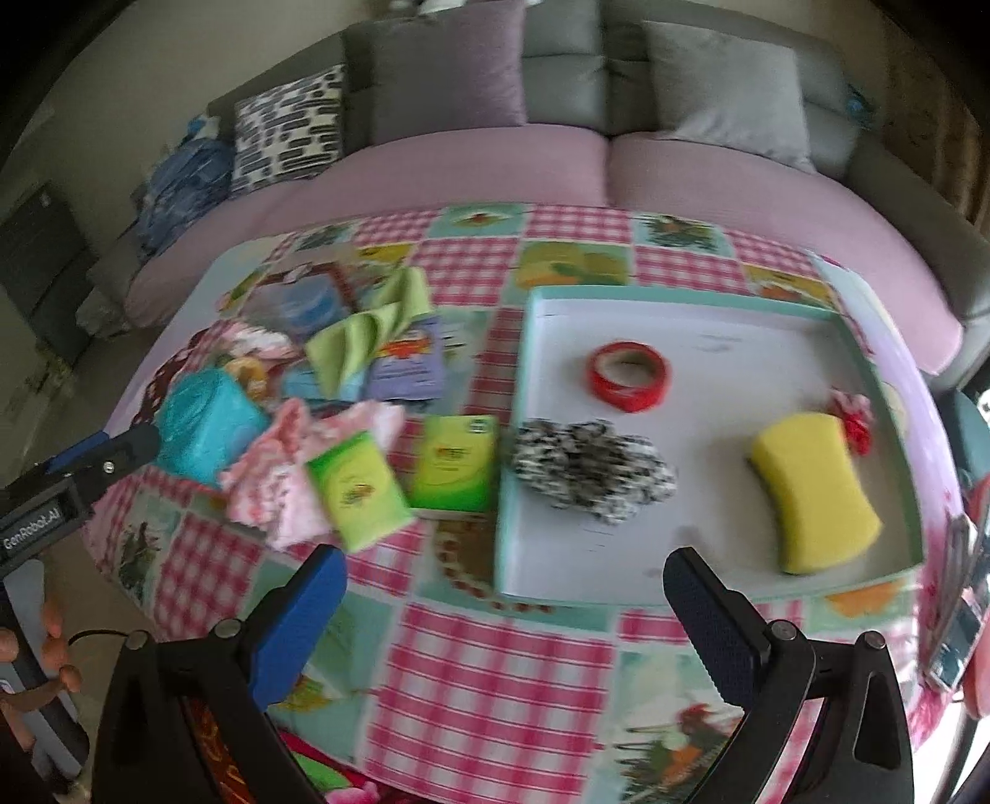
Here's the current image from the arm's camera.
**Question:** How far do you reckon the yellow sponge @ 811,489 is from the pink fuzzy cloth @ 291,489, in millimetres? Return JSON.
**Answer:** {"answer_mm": 318}

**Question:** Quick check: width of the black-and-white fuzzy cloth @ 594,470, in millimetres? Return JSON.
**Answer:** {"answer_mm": 54}

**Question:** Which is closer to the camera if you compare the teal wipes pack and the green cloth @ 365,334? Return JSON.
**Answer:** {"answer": "teal wipes pack"}

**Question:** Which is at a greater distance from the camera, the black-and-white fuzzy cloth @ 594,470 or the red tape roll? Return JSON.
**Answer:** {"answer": "red tape roll"}

